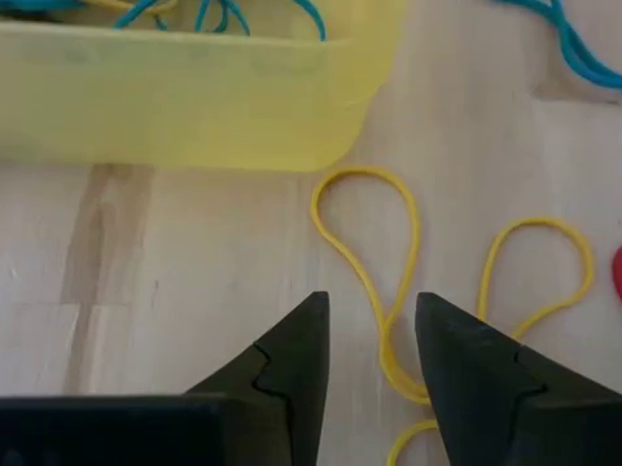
> In this picture, how far from the camera is the spot at pixel x=214, y=167?
A. 0.143 metres B. 0.311 metres
A
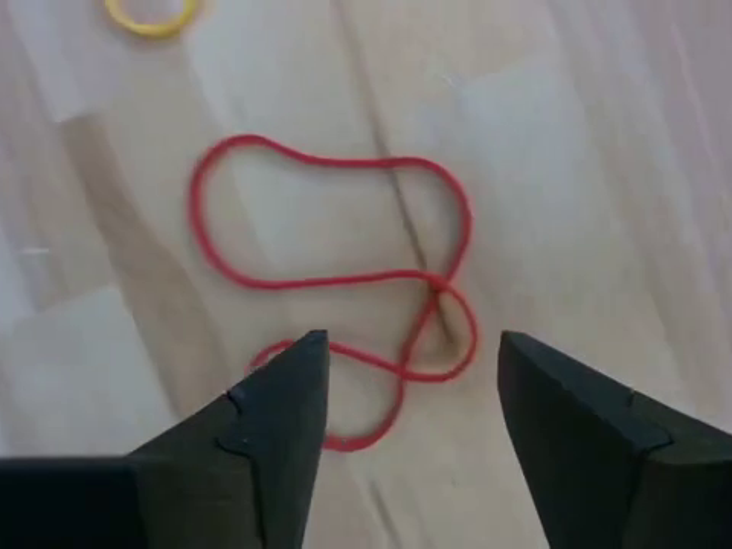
> In this picture, how far from the camera is the spot at pixel x=493, y=90?
A. 0.026 metres B. 0.043 metres C. 0.073 metres D. 0.122 metres
D
